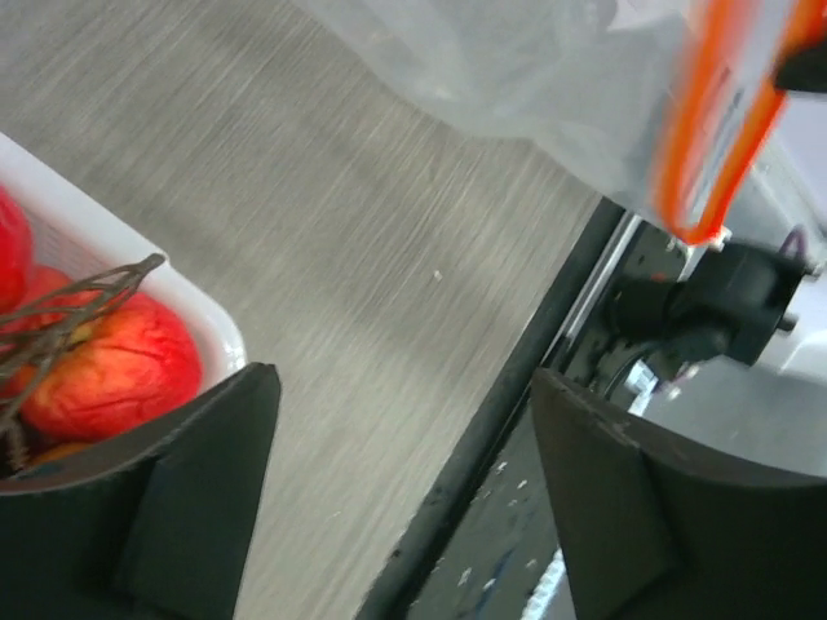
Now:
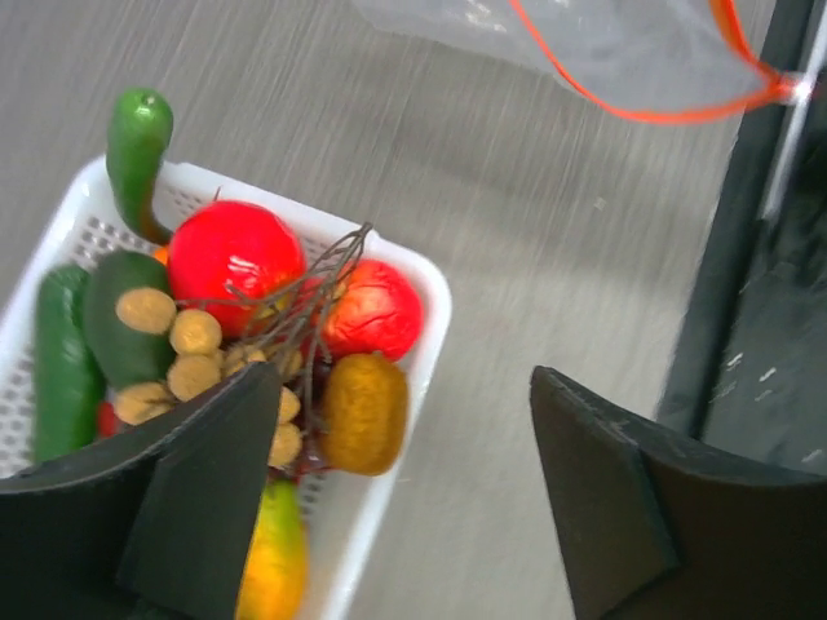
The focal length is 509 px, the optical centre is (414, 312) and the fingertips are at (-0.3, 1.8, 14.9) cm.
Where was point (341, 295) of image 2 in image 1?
[80, 344]
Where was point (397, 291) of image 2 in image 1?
[173, 363]
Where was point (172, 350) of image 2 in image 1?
out of view
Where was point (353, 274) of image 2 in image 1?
[108, 321]
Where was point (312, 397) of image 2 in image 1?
out of view
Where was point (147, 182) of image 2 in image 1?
out of view
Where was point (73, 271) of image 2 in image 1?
out of view
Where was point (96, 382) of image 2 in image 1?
out of view
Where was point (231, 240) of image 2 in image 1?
out of view
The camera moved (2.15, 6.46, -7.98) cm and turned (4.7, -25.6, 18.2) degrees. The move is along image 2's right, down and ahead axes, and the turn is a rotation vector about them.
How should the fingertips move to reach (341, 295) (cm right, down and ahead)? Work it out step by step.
In image 1: (80, 344)
Lens distortion: small
With the camera's turn undone = (80, 344) rotated by (-4.7, 25.6, -18.2) degrees = (368, 434)
Disparity in y = 434 − 295 = 139 px
Pixels from centre = 434 − 312 = 122 px
Depth = (focal length × move down − pixels from centre × move ahead) ÷ disparity = (509 × 6.46 − 122 × (-7.98)) ÷ 139 = (3288.14 − (-973.56)) ÷ 139 = 4261.7 ÷ 139 = 30.7 cm
Right of the camera = (x − centre x) × depth ÷ focal length = (341 − 414) × 30.7 ÷ 509 = -4.4 cm
Down from the camera = (y − centre y) × depth ÷ focal length = (295 − 312) × 30.7 ÷ 509 = -1.0 cm
From the fingertips = (right, down, depth) − fingertips = (-4.4, -1.0, 30.7) − (-0.3, 1.8, 14.9) = (-4.1, -2.8, 15.8) cm
Between the fingers? no
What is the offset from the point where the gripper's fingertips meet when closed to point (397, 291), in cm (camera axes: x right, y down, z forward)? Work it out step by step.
In image 1: (173, 363)
Lens distortion: small
With the camera's turn undone = (173, 363) rotated by (-4.7, 25.6, -18.2) degrees = (443, 432)
Disparity in y = 432 − 291 = 141 px
Pixels from centre = 432 − 312 = 120 px
Depth = (focal length × move down − pixels from centre × move ahead) ÷ disparity = (509 × 6.46 − 120 × (-7.98)) ÷ 141 = (3288.14 − (-957.6)) ÷ 141 = 4245.74 ÷ 141 = 30.1 cm
Right of the camera = (x − centre x) × depth ÷ focal length = (397 − 414) × 30.1 ÷ 509 = -1.0 cm
Down from the camera = (y − centre y) × depth ÷ focal length = (291 − 312) × 30.1 ÷ 509 = -1.2 cm
From the fingertips = (right, down, depth) − fingertips = (-1.0, -1.2, 30.1) − (-0.3, 1.8, 14.9) = (-0.7, -3.0, 15.2) cm
Between the fingers? no
